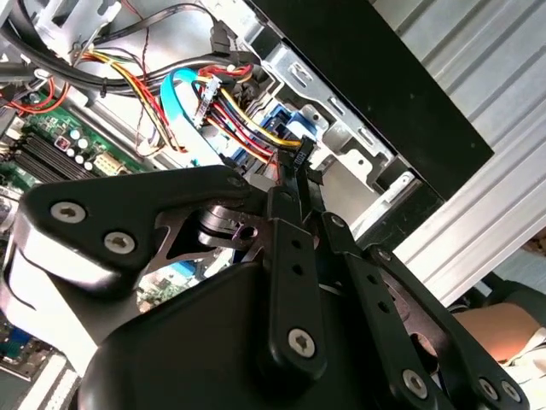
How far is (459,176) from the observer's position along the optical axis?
0.178 metres

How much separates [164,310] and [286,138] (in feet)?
0.435

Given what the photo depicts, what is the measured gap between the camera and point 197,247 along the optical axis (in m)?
0.116

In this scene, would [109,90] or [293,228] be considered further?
[109,90]

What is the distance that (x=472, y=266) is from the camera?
1.365 feet

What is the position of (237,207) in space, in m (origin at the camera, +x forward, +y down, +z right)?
(0.114, 0.001, -0.011)

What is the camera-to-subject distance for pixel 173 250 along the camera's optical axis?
11.2cm

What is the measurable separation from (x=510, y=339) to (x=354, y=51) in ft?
1.970

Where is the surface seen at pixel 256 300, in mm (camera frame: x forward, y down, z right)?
(78, 22, -4)

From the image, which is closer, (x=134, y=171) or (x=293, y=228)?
(x=293, y=228)

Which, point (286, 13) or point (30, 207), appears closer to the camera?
point (30, 207)

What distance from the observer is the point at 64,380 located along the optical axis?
38.3 cm

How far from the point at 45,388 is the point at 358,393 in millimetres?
430

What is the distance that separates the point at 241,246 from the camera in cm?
11.7

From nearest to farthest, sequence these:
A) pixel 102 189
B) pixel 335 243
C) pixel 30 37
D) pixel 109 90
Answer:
pixel 102 189, pixel 335 243, pixel 30 37, pixel 109 90

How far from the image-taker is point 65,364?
0.392m

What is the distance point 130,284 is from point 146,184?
0.030m

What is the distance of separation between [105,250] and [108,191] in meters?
0.019

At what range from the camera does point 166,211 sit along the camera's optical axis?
87mm

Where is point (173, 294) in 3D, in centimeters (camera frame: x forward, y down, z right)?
(37.7, 10.1, -11.0)

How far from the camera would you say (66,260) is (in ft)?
0.216

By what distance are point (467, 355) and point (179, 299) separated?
0.076 meters

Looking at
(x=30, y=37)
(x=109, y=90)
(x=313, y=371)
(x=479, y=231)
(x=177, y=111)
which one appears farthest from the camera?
(x=479, y=231)
